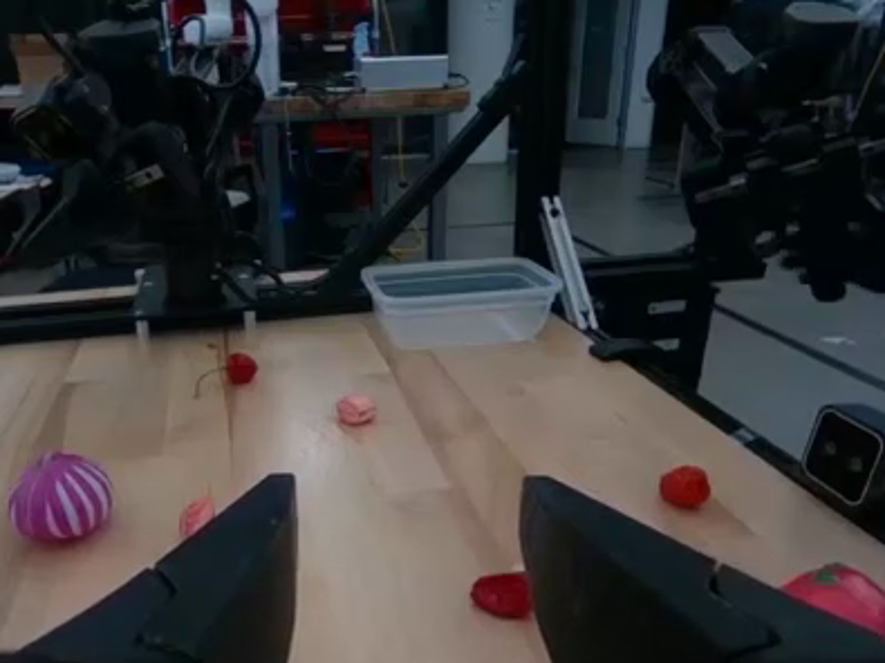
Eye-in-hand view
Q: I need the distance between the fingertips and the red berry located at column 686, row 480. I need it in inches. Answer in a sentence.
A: The Euclidean distance from the gripper fingertips to the red berry located at column 686, row 480 is 14.1 inches.
